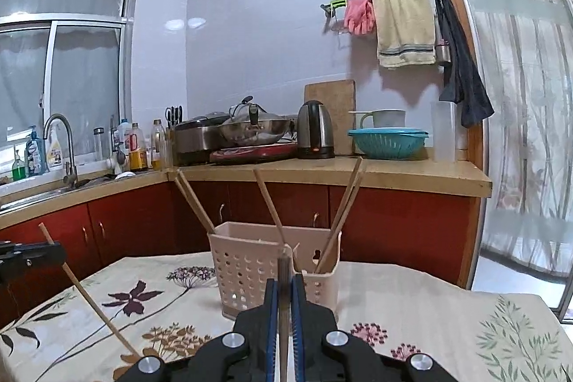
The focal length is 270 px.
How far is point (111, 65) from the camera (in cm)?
134.3
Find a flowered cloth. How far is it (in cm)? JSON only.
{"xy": [163, 291], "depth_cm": 49.6}
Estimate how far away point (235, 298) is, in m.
0.397
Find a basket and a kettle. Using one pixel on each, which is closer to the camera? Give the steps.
Basket: pixel (377, 143), depth ≈ 86.5 cm
Kettle: pixel (316, 143), depth ≈ 97.7 cm
Compare the depths: 86.5 < 97.7
Closer: basket
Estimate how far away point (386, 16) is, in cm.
82.5
